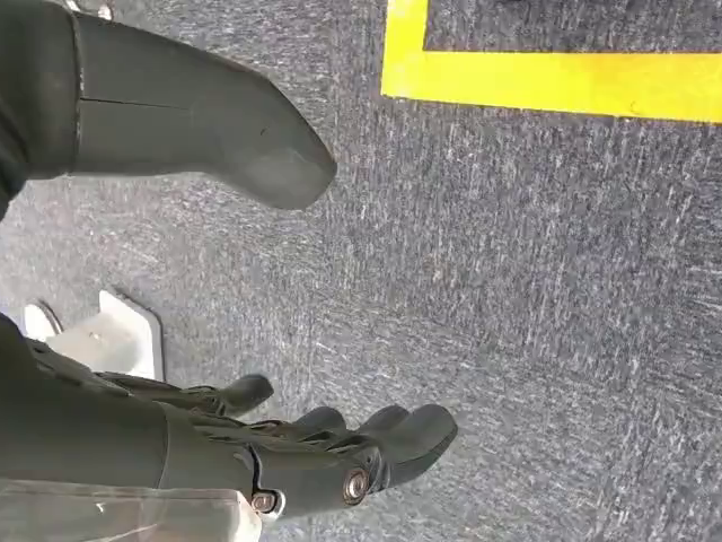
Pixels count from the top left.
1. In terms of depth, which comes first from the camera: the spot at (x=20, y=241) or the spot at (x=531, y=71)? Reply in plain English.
That's the spot at (x=531, y=71).
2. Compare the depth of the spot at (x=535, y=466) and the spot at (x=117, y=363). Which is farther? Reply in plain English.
That's the spot at (x=117, y=363).
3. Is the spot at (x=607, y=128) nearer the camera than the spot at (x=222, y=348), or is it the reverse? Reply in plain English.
Pretty sure it's the spot at (x=607, y=128).
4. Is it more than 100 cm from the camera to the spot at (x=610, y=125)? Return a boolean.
false
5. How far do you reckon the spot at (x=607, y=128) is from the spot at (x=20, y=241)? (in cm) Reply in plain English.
Around 184.2 cm, point to point.
